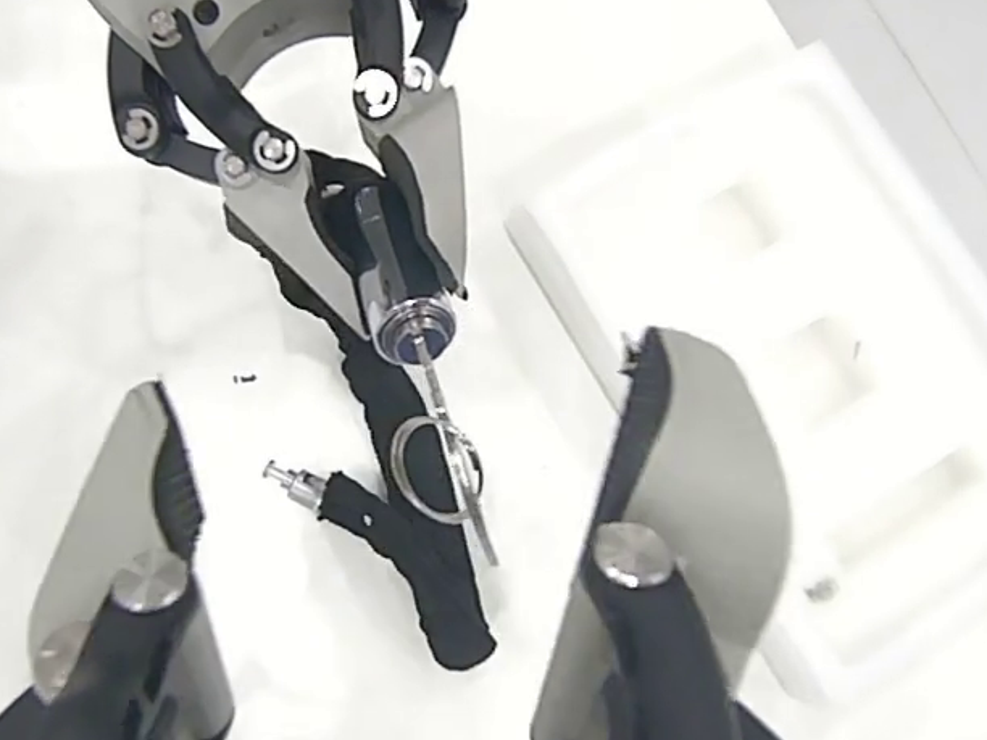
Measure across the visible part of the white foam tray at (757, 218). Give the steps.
Actual span ≈ 31.2 cm
Edges: (661, 114), (971, 620)
Span in pixels = sqrt((971 - 661)^2 + (620 - 114)^2) = 593 px
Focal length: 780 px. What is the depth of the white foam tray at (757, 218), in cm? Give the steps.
Distance = focal length * actual span / span in pixels = 780 * 31.2 / 593 = 41.0 cm
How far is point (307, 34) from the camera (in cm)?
18.9
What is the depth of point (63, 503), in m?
0.410
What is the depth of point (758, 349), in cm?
40.8
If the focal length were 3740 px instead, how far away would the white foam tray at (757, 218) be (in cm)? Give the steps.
Distance = focal length * actual span / span in pixels = 3740 * 31.2 / 593 = 196.8 cm
